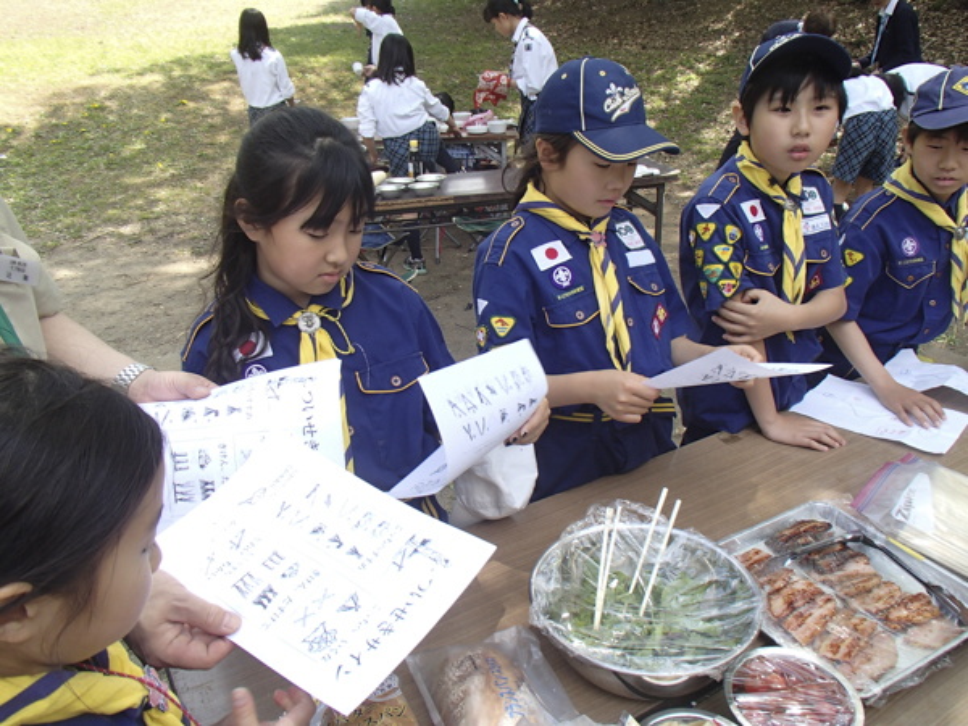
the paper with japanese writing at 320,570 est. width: 20 cm.
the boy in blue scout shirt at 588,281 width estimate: 29 cm.
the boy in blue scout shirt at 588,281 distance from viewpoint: 114 cm.
